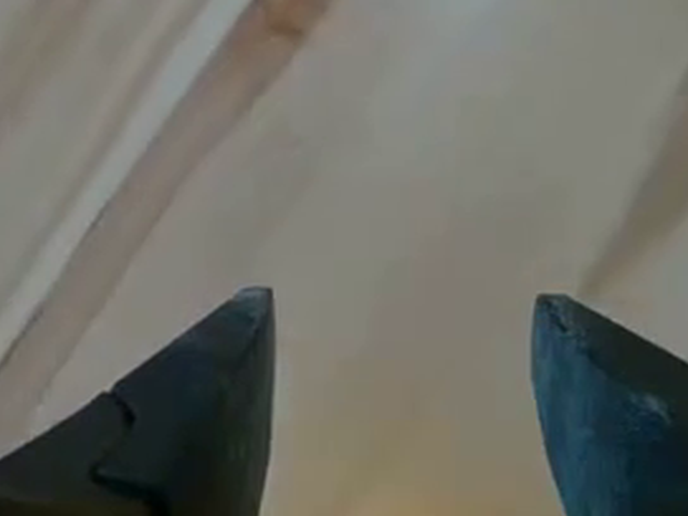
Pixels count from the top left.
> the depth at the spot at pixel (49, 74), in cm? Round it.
19 cm
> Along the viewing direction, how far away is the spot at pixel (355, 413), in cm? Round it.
20 cm
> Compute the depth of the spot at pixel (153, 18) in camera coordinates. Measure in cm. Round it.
19 cm
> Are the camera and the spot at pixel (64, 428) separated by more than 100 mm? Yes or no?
no
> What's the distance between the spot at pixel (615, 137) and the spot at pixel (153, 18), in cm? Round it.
11 cm
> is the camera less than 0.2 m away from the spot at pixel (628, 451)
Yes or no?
yes
